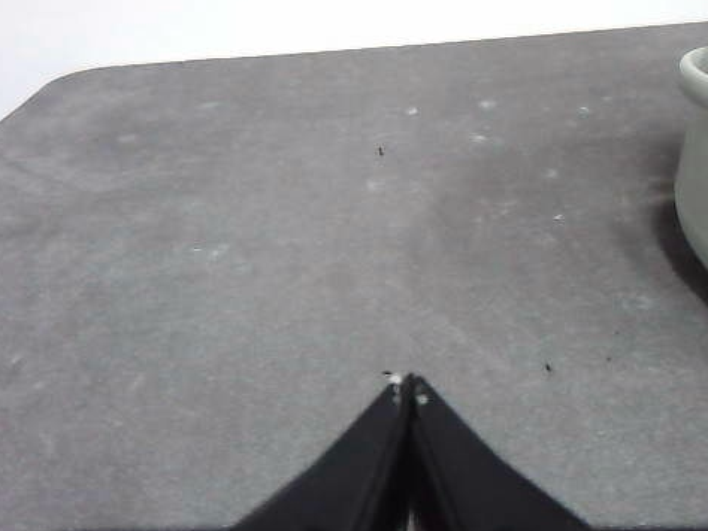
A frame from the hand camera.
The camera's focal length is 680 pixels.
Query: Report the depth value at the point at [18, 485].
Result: 28.3 centimetres
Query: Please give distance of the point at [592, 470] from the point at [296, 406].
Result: 12.7 centimetres
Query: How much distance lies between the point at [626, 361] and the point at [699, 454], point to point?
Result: 5.7 centimetres
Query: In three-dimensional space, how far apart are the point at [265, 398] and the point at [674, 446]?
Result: 17.3 centimetres
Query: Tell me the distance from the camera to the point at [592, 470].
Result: 25.7 centimetres
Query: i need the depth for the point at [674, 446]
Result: 26.1 centimetres
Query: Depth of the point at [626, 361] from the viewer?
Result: 30.4 centimetres
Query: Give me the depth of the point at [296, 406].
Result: 30.2 centimetres
